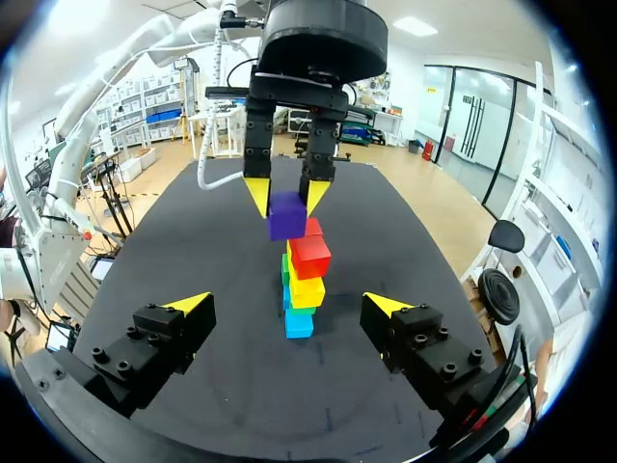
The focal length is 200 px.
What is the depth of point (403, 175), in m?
2.708
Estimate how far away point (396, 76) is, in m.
3.245
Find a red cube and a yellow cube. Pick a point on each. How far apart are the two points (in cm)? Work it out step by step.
Red cube: at (311, 256), depth ≈ 18.7 cm
Yellow cube: at (307, 291), depth ≈ 19.2 cm
Offset across the image ≈ 3.7 cm
Depth offset = 19.2 − 18.7 = 0.5 cm
Total distance = √(offset across the image² + depth offset²) = √(3.7² + 0.5²) = 3.7 cm
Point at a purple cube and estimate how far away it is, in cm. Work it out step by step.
Pixel: (287, 209)
Edges: (287, 192), (287, 238)
Apparent span = 238 − 192 = 46 px
Real span ≈ 4.2 cm
Depth = focal length × real span ÷ apparent span = 200 × 4.2 ÷ 46 = 18.3 cm
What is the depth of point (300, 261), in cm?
18.4
